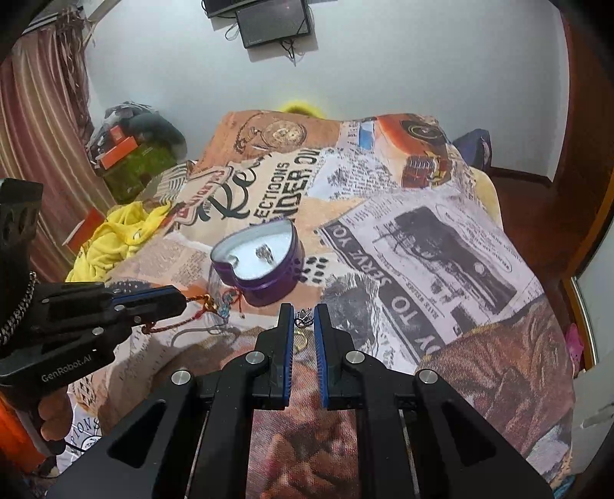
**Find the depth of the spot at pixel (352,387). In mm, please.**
Roughly 68 mm.

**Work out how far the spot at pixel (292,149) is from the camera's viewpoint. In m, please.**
Looks like 0.587 m.

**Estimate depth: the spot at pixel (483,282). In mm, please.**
177 mm.

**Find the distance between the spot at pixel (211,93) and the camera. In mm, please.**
I'd estimate 1234 mm.

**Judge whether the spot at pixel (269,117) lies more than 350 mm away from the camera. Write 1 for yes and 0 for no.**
1

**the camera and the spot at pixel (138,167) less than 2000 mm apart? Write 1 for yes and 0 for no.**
1

